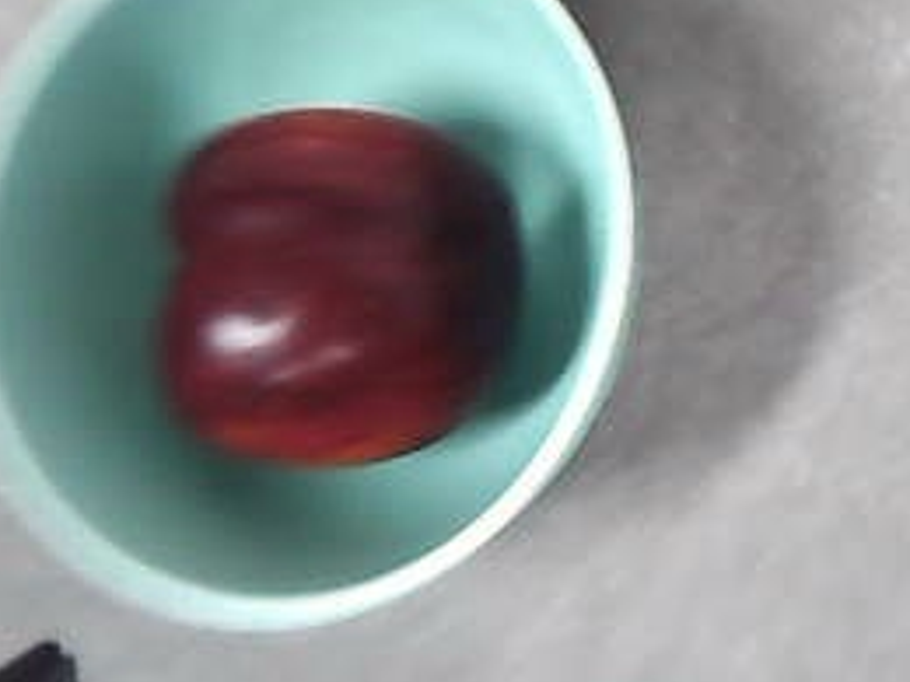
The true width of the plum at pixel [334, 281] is 6 cm.
